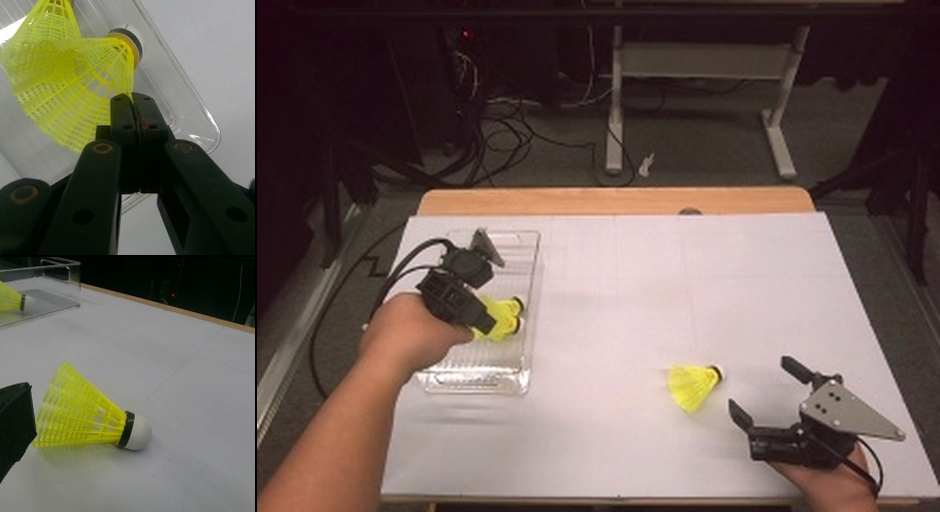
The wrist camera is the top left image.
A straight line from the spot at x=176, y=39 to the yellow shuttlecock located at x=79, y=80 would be 10.7 centimetres long.
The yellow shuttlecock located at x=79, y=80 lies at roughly 14.9 centimetres from the camera.
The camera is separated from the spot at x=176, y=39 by 20.8 centimetres.
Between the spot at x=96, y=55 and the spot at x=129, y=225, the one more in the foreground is the spot at x=96, y=55.
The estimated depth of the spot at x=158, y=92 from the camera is 21.3 centimetres.
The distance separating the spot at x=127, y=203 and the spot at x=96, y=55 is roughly 14.7 centimetres.
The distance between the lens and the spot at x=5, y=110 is 19.8 centimetres.
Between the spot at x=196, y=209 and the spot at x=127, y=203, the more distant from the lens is the spot at x=127, y=203.
